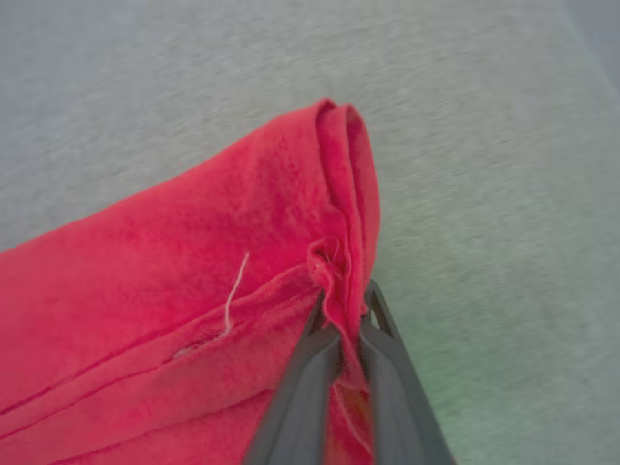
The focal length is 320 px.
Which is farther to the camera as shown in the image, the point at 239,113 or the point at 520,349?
the point at 239,113

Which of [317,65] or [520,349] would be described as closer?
[520,349]

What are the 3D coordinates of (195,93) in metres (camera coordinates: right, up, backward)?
(-0.060, 0.074, -0.175)

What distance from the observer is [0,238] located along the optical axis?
0.555 feet

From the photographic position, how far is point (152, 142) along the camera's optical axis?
6.68 inches

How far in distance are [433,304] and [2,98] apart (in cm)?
26.4

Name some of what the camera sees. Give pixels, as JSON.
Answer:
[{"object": "garment", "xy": [192, 290]}]

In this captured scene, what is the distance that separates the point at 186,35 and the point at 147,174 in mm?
88

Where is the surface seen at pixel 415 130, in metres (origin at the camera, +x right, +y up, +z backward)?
(0.055, 0.053, -0.159)

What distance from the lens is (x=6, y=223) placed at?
171 mm

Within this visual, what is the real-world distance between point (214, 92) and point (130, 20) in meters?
0.08

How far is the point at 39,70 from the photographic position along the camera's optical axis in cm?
19.6

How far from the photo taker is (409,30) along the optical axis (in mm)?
174

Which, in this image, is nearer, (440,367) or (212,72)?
(440,367)

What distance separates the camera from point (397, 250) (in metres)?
0.15

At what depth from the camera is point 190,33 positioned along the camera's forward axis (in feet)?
0.61

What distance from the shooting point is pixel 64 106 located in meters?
0.18

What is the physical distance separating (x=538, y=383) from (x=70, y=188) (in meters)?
0.24
